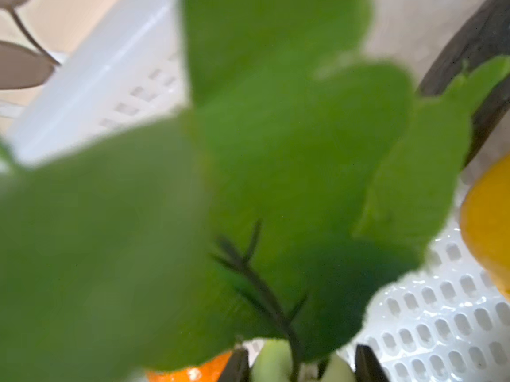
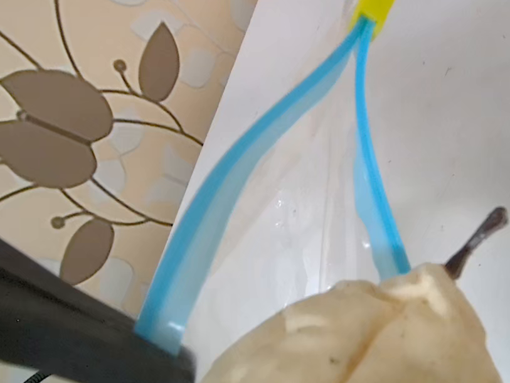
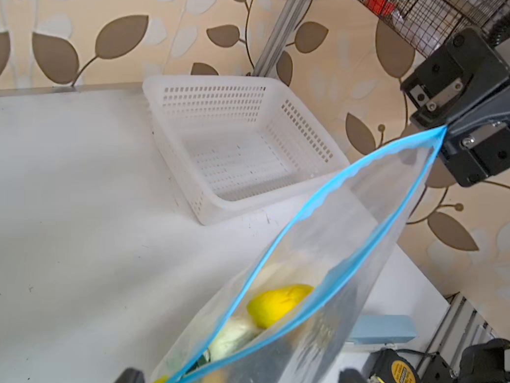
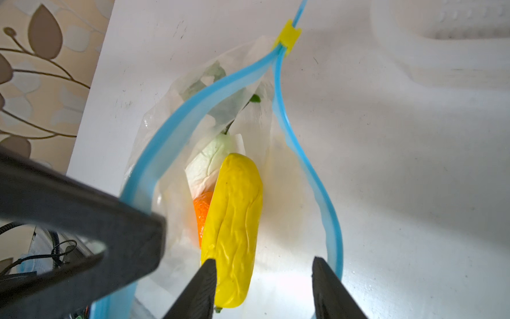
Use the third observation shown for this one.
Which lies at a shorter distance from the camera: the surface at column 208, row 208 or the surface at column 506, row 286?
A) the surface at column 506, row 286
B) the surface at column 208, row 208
B
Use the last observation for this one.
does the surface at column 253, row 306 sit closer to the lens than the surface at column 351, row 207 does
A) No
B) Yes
A
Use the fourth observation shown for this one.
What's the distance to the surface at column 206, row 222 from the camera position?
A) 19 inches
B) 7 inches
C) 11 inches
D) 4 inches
B
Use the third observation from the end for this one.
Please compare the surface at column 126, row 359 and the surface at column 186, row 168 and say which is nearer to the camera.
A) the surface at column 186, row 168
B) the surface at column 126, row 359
B
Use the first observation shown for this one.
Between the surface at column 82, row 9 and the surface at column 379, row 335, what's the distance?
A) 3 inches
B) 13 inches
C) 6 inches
B
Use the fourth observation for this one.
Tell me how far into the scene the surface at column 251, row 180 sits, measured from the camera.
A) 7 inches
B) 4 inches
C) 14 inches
A
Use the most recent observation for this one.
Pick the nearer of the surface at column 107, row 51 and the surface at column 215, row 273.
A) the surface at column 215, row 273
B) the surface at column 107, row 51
A
